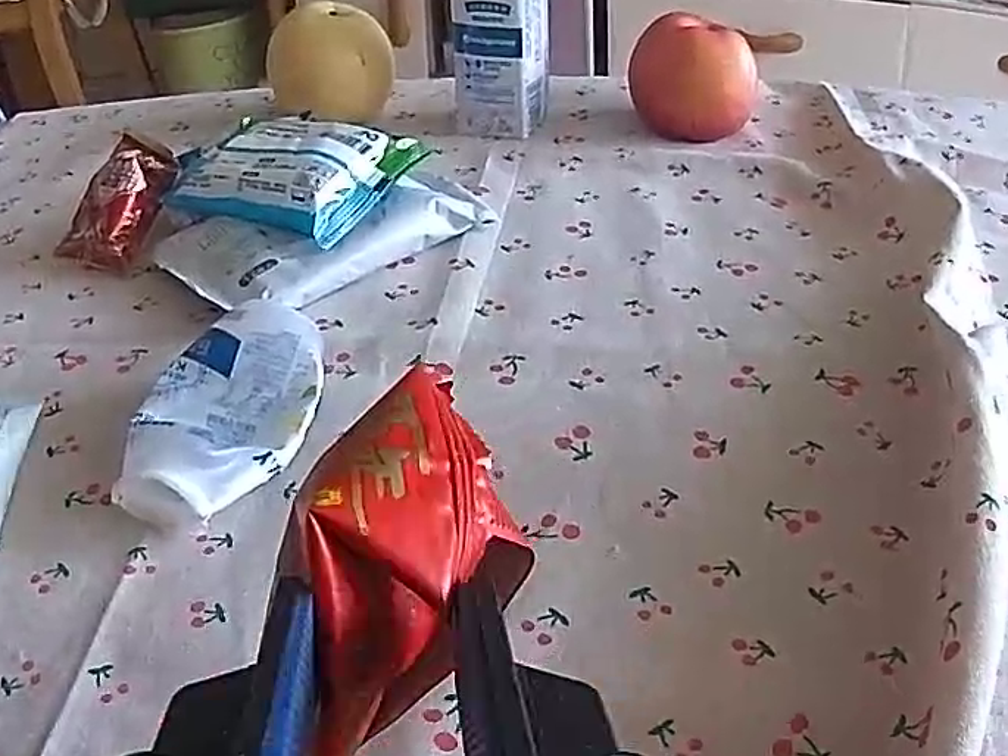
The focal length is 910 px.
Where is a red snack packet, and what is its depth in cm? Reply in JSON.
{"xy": [116, 212], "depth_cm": 41.9}
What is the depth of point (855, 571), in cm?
24.1
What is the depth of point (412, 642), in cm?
10.8
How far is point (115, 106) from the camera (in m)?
0.643
